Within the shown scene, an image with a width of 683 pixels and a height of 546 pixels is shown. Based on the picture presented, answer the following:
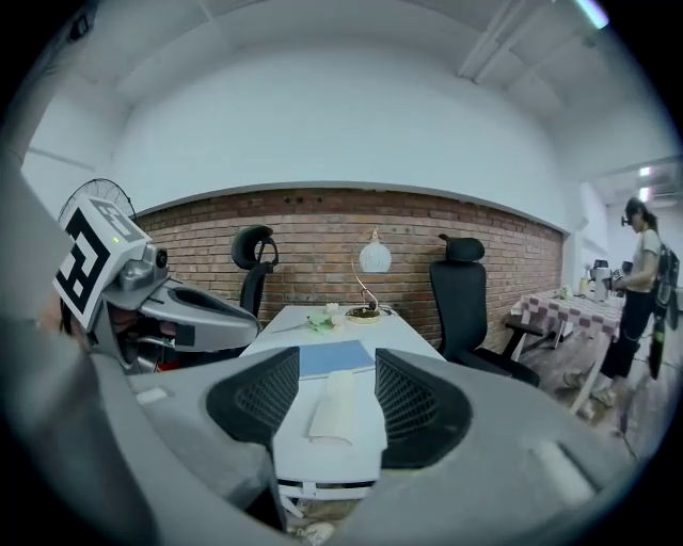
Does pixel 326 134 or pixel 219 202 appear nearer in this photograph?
pixel 326 134

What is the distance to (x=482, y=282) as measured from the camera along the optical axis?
806 mm

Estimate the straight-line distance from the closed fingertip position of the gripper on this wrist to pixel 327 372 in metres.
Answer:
0.31

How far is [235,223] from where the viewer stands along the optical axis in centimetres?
90.2

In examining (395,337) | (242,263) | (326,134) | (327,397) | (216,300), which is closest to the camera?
(216,300)

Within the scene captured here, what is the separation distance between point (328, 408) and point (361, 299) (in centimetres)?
72.8

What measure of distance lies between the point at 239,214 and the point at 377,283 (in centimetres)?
95.6

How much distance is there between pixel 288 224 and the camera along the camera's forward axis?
0.91 metres

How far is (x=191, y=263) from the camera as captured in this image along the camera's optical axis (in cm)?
91.9

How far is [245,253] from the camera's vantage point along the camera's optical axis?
0.53 m

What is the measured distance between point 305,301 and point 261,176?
2.459 ft

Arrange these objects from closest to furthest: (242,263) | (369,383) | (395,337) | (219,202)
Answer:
(369,383)
(242,263)
(395,337)
(219,202)

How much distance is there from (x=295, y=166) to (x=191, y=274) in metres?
1.02

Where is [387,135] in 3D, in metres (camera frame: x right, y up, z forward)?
(0.284, 0.773, 0.744)

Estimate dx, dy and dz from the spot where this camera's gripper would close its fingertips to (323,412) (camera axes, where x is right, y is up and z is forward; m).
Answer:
(-0.019, -0.206, 0.133)

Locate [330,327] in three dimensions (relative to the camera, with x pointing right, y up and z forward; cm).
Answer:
(-3.1, -22.1, 60.4)

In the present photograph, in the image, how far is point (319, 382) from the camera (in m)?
0.33

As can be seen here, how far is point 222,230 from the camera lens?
0.91 metres

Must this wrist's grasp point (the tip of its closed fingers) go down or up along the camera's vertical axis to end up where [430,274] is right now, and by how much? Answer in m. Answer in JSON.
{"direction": "up", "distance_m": 0.035}

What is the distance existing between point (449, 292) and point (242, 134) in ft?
4.87

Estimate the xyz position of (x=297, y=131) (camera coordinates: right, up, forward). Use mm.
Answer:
(-230, 785, 729)

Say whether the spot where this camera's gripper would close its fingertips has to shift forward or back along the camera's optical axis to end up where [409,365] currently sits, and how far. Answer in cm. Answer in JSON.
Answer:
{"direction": "back", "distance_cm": 2.9}

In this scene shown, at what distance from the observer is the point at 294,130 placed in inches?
28.64

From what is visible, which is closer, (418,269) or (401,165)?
(401,165)

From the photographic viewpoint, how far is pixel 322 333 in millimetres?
580

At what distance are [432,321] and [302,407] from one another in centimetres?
100.8
